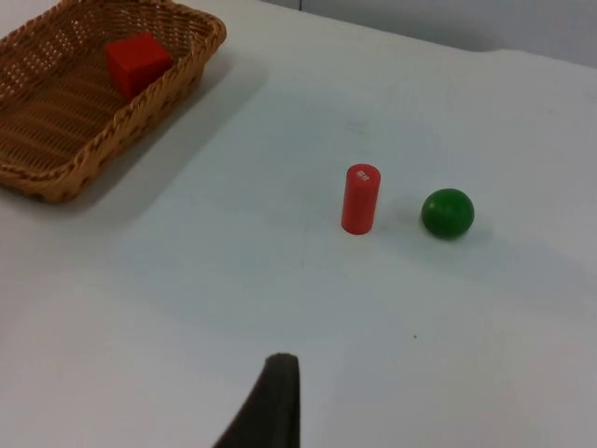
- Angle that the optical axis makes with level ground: 48 degrees
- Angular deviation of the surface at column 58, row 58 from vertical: 20 degrees
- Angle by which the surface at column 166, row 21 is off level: 77 degrees
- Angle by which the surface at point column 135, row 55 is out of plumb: 88 degrees
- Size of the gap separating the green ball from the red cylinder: 0.042 metres
